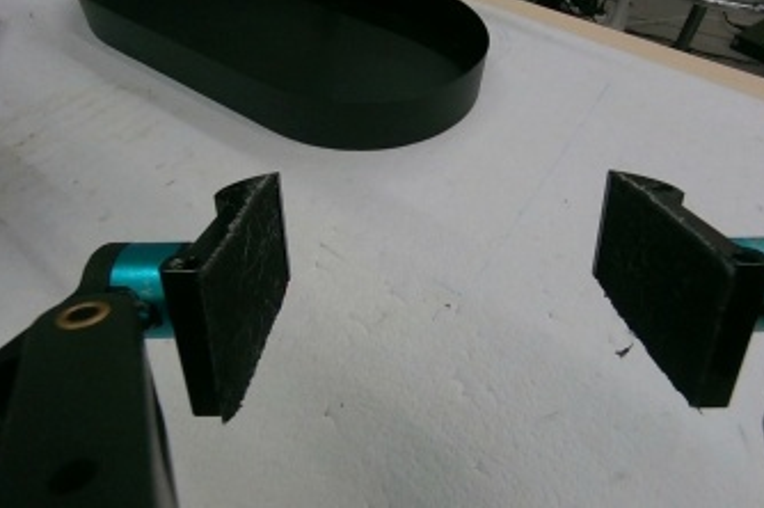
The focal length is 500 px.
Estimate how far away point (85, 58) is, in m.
0.306
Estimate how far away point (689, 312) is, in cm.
8.2
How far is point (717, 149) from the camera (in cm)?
28.0
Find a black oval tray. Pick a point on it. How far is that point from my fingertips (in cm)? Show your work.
Where the fingertips would meet: pixel (441, 261), depth ≈ 11.2 cm
Black oval tray: pixel (330, 46), depth ≈ 33.2 cm
Forward = object depth - fingertip depth = 33.2 - 11.2 = 22.0 cm
Right of the fingertips ≈ -5.7 cm
Down from the fingertips ≈ -13.1 cm
Distance = sqrt(forward^2 + right^2 + down^2) = sqrt(22.0^2 + (-5.7)^2 + (-13.1)^2) = 26.2 cm
